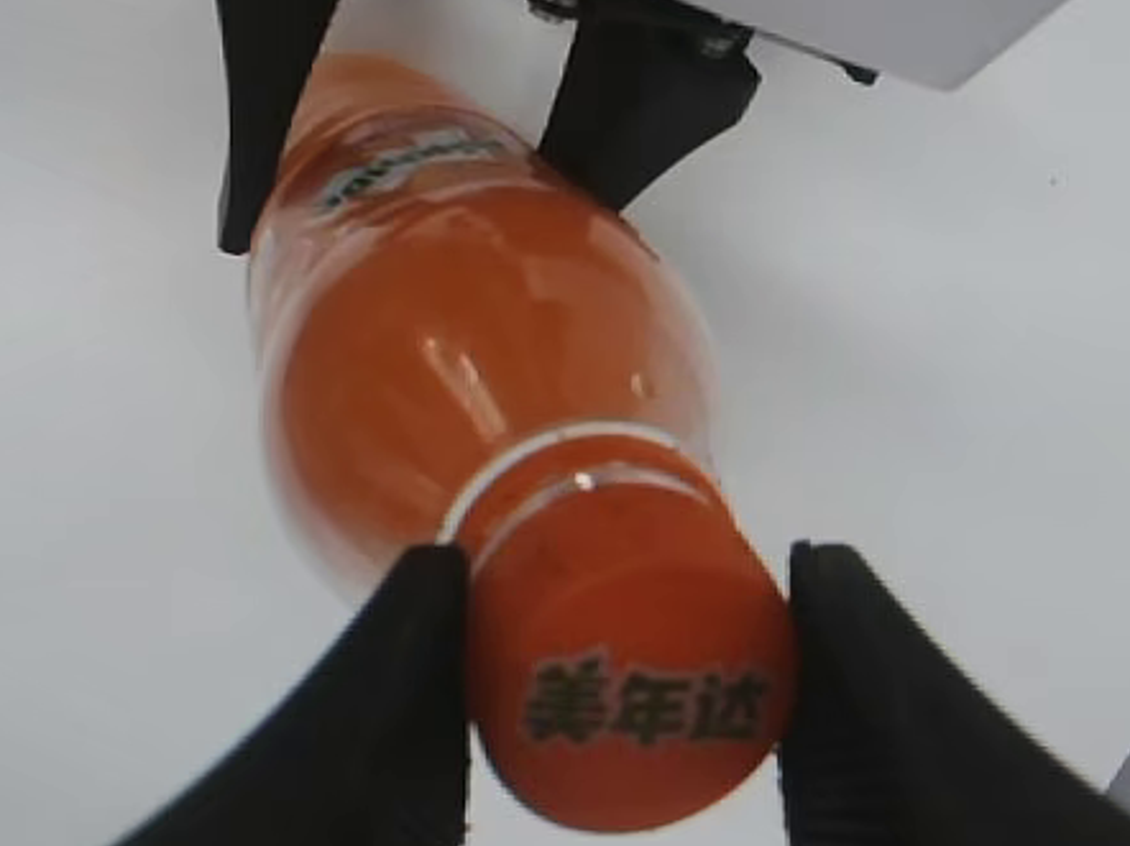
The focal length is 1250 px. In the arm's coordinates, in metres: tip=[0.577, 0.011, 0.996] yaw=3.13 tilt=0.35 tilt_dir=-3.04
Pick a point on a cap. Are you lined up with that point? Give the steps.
Cap: at (627, 673)
Going straight down, the gripper lands at: (632, 648)
Gap right in the picture ≈ -0.006 m
Gap up in the picture ≈ 0.008 m
Picture right, in the arm's axes = (cos(yaw), sin(yaw)) = (cos(3.13), sin(3.13)) = (-1.000, 0.012)
Picture up, in the arm's axes = (-sin(yaw), cos(yaw)) = (-0.012, -1.000)
Move = gap right × picture right + gap up × picture up = -0.006 × (-1.000, 0.012) + 0.008 × (-0.012, -1.000) = (0.006, -0.008) m
Target = tip + move = (0.577, 0.011) + (0.006, -0.008) = (0.583, 0.003) m
Length of the move = √(0.006² + (-0.008)²) = 0.010 m
Lined up (within 0.02 m)? 0.010 < 0.02, so yes
